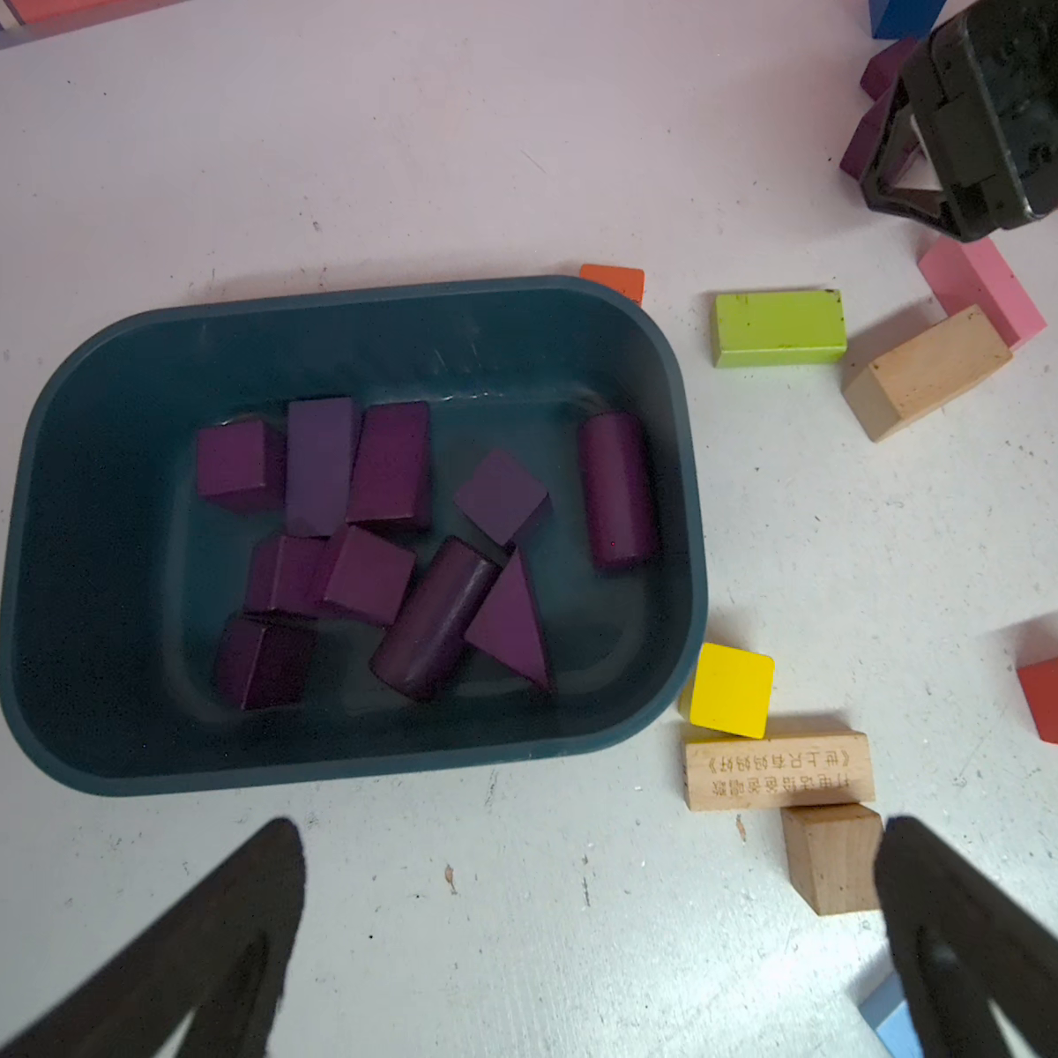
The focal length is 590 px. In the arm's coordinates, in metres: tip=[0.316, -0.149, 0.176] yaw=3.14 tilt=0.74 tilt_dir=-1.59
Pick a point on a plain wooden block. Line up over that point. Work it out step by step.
Plain wooden block: at (830, 865)
Going straight down, the gripper lands at: (586, 756)
Offset right in the picture ≈ 0.089 m
Offset up in the picture ≈ -0.033 m
Picture right, in the arm's axes = (cos(yaw), sin(yaw)) = (cos(3.14), sin(3.14)) = (-1.000, 0.002)
Picture up, in the arm's axes = (-sin(yaw), cos(yaw)) = (-0.002, -1.000)
Move = offset right * picture right + offset up * picture up = 0.089 * (-1.000, 0.002) + (-0.033) * (-0.002, -1.000) = (-0.089, 0.033) m
Target = tip + move = (0.316, -0.149) + (-0.089, 0.033) = (0.227, -0.116) m
Distance to move = sqrt((-0.089)^2 + 0.033^2) = 0.095 m
Lined up before the move (within 0.02 m)? 0.095 >= 0.02, so no
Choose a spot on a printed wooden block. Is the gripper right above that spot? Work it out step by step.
Printed wooden block: at (776, 768)
Going straight down, the gripper lands at: (586, 756)
Offset right in the picture ≈ 0.076 m
Offset up in the picture ≈ -0.003 m
Picture right, in the arm's axes = (cos(yaw), sin(yaw)) = (cos(3.14), sin(3.14)) = (-1.000, 0.002)
Picture up, in the arm's axes = (-sin(yaw), cos(yaw)) = (-0.002, -1.000)
Move = offset right * picture right + offset up * picture up = 0.076 * (-1.000, 0.002) + (-0.003) * (-0.002, -1.000) = (-0.076, 0.003) m
Target = tip + move = (0.316, -0.149) + (-0.076, 0.003) = (0.240, -0.146) m
Distance to move = sqrt((-0.076)^2 + 0.003^2) = 0.076 m
Lined up (within 0.02 m)? 0.076 >= 0.02, so no
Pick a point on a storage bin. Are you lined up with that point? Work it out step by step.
Storage bin: at (14, 550)
Going straight down, the gripper lands at: (586, 756)
Offset right in the picture ≈ -0.200 m
Offset up in the picture ≈ 0.070 m
Picture right, in the arm's axes = (cos(yaw), sin(yaw)) = (cos(3.14), sin(3.14)) = (-1.000, 0.002)
Picture up, in the arm's axes = (-sin(yaw), cos(yaw)) = (-0.002, -1.000)
Move = offset right * picture right + offset up * picture up = -0.200 * (-1.000, 0.002) + 0.070 * (-0.002, -1.000) = (0.200, -0.070) m
Target = tip + move = (0.316, -0.149) + (0.200, -0.070) = (0.516, -0.219) m
Distance to move = sqrt(0.200^2 + (-0.070)^2) = 0.212 m
Lined up (within 0.02 m)? 0.212 >= 0.02, so no
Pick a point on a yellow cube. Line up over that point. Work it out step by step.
Yellow cube: at (730, 689)
Going straight down, the gripper lands at: (586, 756)
Offset right in the picture ≈ 0.056 m
Offset up in the picture ≈ 0.025 m
Picture right, in the arm's axes = (cos(yaw), sin(yaw)) = (cos(3.14), sin(3.14)) = (-1.000, 0.002)
Picture up, in the arm's axes = (-sin(yaw), cos(yaw)) = (-0.002, -1.000)
Move = offset right * picture right + offset up * picture up = 0.056 * (-1.000, 0.002) + 0.025 * (-0.002, -1.000) = (-0.056, -0.025) m
Target = tip + move = (0.316, -0.149) + (-0.056, -0.025) = (0.260, -0.174) m
Distance to move = sqrt((-0.056)^2 + (-0.025)^2) = 0.061 m
Lined up before the move (within 0.02 m)? 0.061 >= 0.02, so no
